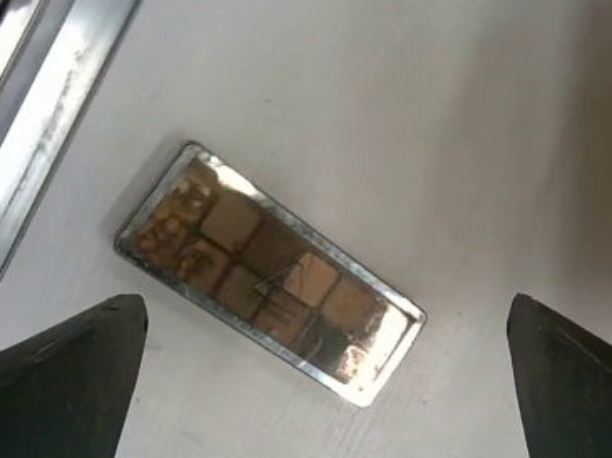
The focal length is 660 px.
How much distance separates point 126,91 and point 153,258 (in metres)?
0.06

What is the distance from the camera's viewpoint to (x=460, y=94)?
0.956 feet

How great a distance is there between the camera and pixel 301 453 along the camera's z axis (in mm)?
292

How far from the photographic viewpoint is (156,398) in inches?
10.67

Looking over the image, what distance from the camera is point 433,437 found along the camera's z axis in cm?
31.0

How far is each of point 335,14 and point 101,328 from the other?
187mm

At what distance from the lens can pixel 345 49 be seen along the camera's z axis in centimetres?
27.4

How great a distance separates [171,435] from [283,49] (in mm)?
166

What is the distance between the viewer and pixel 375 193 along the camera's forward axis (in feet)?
0.94

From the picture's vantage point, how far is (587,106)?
0.31 m

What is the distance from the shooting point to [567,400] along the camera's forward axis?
0.10 m

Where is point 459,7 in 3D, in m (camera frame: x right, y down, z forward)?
(0.068, -0.098, 0.286)

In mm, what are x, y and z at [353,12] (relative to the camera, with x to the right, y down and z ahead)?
(20, -90, 274)

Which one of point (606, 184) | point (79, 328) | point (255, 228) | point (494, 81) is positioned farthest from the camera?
point (606, 184)

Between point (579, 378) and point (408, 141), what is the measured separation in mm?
198

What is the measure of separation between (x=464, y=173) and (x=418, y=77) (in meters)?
0.05

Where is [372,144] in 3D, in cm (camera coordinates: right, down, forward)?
(2.9, -3.6, 28.3)

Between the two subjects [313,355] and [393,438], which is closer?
[313,355]

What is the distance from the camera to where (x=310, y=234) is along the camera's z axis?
0.28m

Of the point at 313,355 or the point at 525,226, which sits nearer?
the point at 313,355

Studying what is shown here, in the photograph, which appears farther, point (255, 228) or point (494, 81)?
point (494, 81)

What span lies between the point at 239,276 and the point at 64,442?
159mm

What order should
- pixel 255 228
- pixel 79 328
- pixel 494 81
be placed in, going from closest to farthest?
1. pixel 79 328
2. pixel 255 228
3. pixel 494 81
